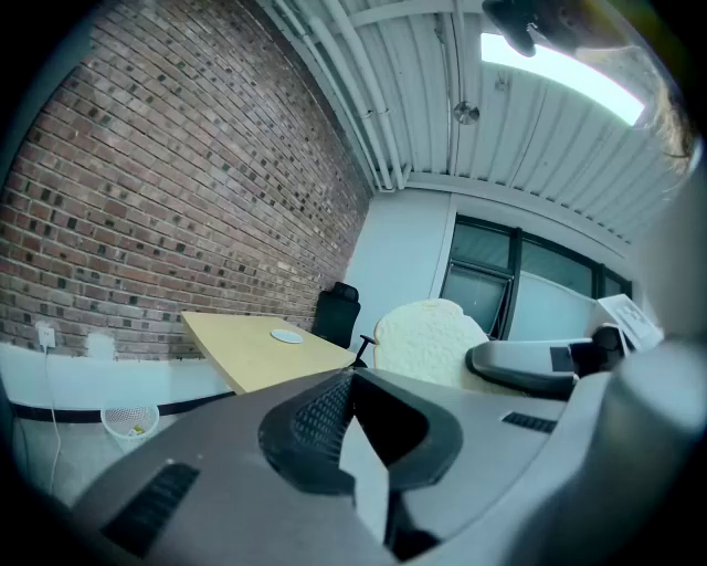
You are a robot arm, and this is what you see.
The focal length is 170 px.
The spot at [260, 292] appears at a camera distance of one hundred fourteen centimetres.
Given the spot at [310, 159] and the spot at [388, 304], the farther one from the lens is the spot at [388, 304].
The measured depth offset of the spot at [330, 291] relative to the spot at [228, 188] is one hundred twenty-eight centimetres.
